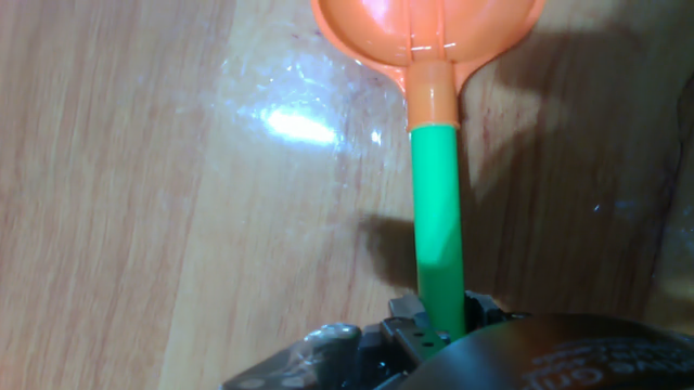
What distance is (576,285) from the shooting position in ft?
0.846

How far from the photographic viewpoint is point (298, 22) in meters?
0.241

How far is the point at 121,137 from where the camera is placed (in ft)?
0.859

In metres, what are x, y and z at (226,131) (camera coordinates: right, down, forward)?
(-0.067, -0.035, 0.256)

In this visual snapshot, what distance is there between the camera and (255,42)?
245mm

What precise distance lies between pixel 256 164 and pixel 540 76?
0.488 feet

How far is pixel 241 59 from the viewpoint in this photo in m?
0.248

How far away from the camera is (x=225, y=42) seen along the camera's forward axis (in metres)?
0.247

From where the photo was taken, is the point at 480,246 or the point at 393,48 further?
the point at 480,246

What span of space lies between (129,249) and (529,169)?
8.65 inches

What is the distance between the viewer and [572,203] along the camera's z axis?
0.818 feet

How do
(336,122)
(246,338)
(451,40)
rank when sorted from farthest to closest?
1. (246,338)
2. (336,122)
3. (451,40)

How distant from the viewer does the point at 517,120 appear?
24.3 cm

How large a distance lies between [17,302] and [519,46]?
1.023ft

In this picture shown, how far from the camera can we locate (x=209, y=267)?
273mm

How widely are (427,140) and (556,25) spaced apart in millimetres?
102

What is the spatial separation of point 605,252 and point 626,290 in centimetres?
2.4

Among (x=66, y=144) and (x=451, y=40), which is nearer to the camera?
(x=451, y=40)

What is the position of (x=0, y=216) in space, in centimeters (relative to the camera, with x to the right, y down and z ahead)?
(-20.0, 1.0, 27.8)

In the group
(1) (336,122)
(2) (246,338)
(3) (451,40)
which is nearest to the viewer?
(3) (451,40)

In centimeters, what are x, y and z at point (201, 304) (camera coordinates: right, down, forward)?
(-8.7, 6.0, 27.9)

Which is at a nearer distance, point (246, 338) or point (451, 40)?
point (451, 40)

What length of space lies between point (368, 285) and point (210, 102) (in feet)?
0.418
